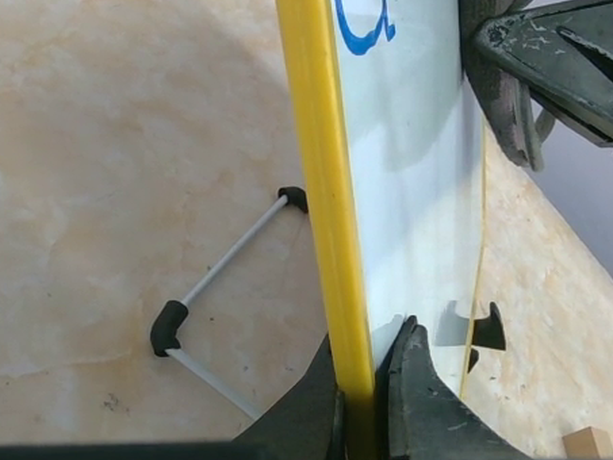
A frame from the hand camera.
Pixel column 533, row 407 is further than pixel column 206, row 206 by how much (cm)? 9 cm
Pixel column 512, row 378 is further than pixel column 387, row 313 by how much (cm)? 30 cm
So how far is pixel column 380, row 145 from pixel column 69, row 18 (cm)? 28 cm
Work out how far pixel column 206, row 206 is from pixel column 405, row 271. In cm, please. 20 cm
